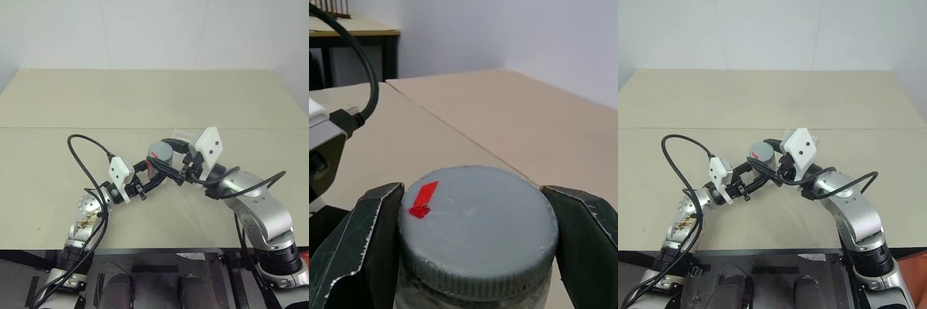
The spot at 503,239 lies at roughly 79 mm from the camera.
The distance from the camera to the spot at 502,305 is 75 mm.
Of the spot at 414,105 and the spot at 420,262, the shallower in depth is the spot at 420,262.
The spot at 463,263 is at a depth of 72 mm.
